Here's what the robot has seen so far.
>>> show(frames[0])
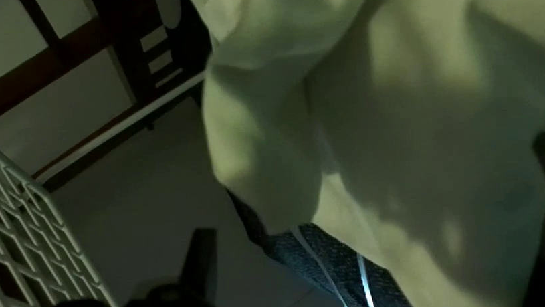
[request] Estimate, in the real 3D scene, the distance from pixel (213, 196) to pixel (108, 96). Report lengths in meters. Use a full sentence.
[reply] The vector from pixel (213, 196) to pixel (108, 96) has a length of 0.45 m.
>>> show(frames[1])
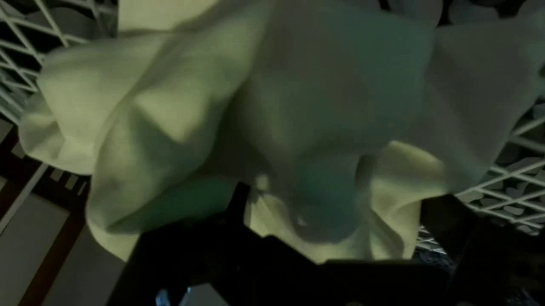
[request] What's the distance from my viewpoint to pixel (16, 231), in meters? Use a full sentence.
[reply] The z-distance from the camera to pixel (16, 231) is 1.16 m.
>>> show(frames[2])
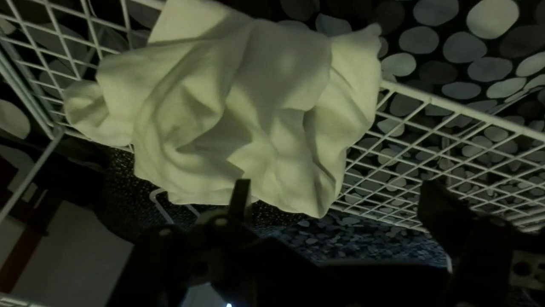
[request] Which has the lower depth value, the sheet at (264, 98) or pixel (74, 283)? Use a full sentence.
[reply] Between the sheet at (264, 98) and pixel (74, 283), the lens is nearest to the sheet at (264, 98).
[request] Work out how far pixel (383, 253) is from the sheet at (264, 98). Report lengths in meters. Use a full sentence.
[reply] distance from pixel (383, 253) to the sheet at (264, 98) is roughly 1.02 m
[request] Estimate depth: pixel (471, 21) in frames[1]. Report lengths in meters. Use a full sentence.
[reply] Pixel (471, 21) in frames[1] is at a depth of 0.26 m.
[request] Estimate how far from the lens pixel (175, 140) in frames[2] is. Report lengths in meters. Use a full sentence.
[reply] From the look of it, pixel (175, 140) in frames[2] is 0.19 m from the camera.
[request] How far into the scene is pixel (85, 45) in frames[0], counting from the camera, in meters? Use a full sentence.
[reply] Pixel (85, 45) in frames[0] is at a depth of 1.19 m.
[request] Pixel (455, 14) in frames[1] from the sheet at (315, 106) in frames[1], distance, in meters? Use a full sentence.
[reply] Measured in 3D, the distance from pixel (455, 14) in frames[1] to the sheet at (315, 106) in frames[1] is 0.23 m.
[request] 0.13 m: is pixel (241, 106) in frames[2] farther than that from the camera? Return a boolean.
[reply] true
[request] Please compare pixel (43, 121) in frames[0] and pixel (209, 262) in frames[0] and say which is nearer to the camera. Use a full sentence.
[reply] In the depth comparison of pixel (43, 121) in frames[0] and pixel (209, 262) in frames[0], the closer one is pixel (209, 262) in frames[0].
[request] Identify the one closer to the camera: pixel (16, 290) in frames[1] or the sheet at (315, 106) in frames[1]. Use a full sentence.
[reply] Of the sheet at (315, 106) in frames[1] and pixel (16, 290) in frames[1], the one nearer the lens is the sheet at (315, 106) in frames[1].
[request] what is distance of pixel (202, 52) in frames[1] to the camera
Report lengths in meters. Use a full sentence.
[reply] The distance from the camera to pixel (202, 52) in frames[1] comes out to 0.10 m.
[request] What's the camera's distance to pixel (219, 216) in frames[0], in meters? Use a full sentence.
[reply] The distance from the camera to pixel (219, 216) in frames[0] is 1.59 m.
